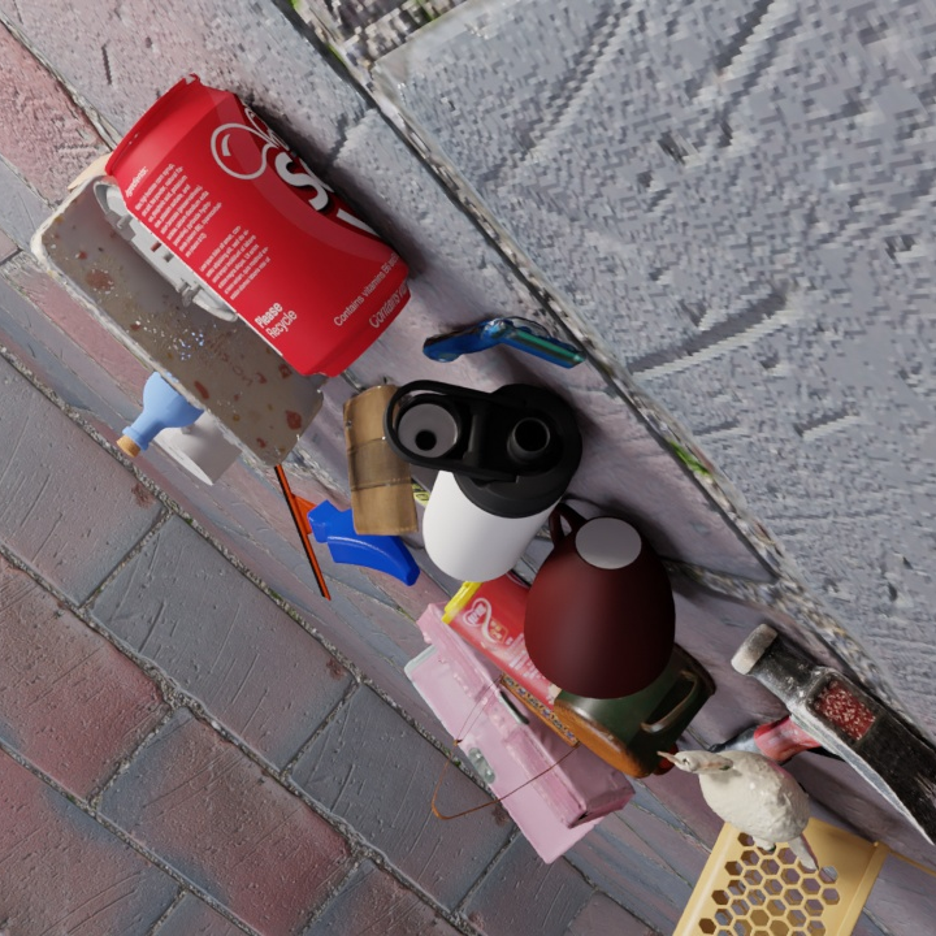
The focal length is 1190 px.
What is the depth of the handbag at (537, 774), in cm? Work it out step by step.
Edge pixels: (508, 699), (430, 806)
Physical size across the line of sight ≈ 10.8 cm
Size in the image = √((508 − 430)² + (806 − 699)²) = 132 px
Distance from the camera = focal length × physical size / size in the image = 1190 × 10.8 / 132 = 97.4 cm
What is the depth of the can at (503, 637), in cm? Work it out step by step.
Edge pixels: (449, 599), (559, 690)
Physical size across the line of sight ≈ 11.4 cm
Size in the image = √((559 − 449)² + (690 − 599)²) = 143 px
Distance from the camera = focal length × physical size / size in the image = 1190 × 11.4 / 143 = 94.9 cm
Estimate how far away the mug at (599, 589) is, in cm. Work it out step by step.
Edge pixels: (599, 516), (599, 699)
Physical size across the line of sight ≈ 10.4 cm
Size in the image = 699 − 516 = 183 px
Distance from the camera = focal length × physical size / size in the image = 1190 × 10.4 / 183 = 67.6 cm
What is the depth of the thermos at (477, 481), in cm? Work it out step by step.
Edge pixels: (480, 390), (480, 582)
Physical size across the line of sight ≈ 10.8 cm
Size in the image = 582 − 390 = 192 px
Distance from the camera = focal length × physical size / size in the image = 1190 × 10.8 / 192 = 66.9 cm
